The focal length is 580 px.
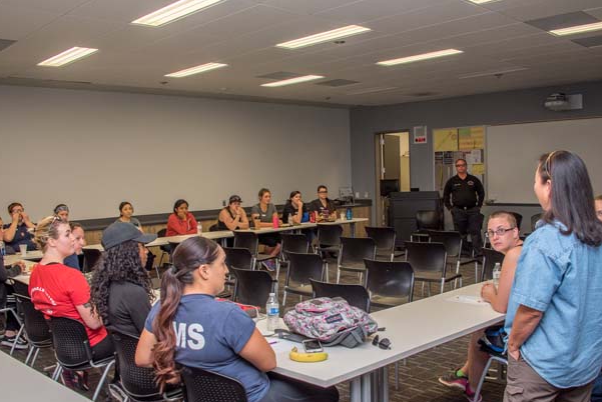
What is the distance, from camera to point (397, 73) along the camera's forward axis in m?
8.99

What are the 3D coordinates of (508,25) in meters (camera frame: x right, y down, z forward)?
(2.15, -1.82, 6.03)

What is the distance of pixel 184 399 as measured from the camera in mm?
2661

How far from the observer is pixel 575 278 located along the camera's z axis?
2012 mm

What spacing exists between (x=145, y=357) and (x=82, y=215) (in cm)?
797

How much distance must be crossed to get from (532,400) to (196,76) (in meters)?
7.47

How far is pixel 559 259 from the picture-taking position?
1.99 meters

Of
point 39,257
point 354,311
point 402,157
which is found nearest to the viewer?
point 354,311

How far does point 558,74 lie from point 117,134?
24.7 feet

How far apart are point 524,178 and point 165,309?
10.3 m

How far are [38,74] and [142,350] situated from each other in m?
6.86

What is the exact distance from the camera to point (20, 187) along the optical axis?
9245 mm

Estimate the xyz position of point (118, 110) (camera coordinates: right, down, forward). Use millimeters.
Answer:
(-3207, -1594, 10386)

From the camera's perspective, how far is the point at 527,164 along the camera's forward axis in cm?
1124

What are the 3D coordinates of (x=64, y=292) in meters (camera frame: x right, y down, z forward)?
(-1.43, 0.55, 3.54)

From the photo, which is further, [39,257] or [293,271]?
[39,257]

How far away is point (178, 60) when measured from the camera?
743cm

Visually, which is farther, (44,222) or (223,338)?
(44,222)

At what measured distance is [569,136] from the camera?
35.0ft

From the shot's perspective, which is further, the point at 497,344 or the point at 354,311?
the point at 497,344

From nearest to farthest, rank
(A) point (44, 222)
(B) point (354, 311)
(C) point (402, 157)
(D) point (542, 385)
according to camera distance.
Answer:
1. (D) point (542, 385)
2. (B) point (354, 311)
3. (A) point (44, 222)
4. (C) point (402, 157)

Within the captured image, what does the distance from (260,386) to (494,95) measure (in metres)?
10.5

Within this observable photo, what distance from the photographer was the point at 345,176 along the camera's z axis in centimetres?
1424
